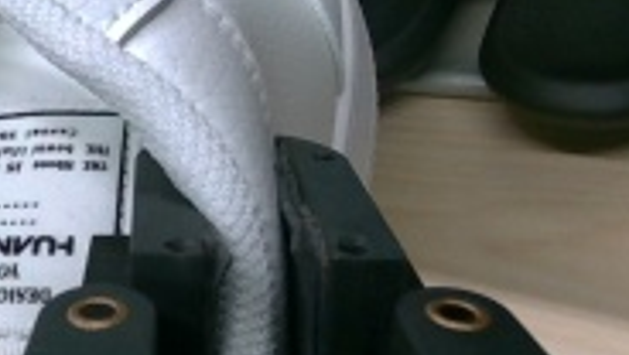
depth excess of the point at x=555, y=182 over the collar seen at x=251, y=250 (cm) ... 21.6
distance camera to the point at x=141, y=29 (cm) ... 9.3
the collar seen at x=251, y=250–the labelled tongue seen at x=18, y=226 distance (cm) ... 3.2
measured depth of the labelled tongue seen at x=18, y=226 (cm) ... 9.3
foreground pick, the point at x=490, y=240 vs the point at x=196, y=220 ... point at x=196, y=220
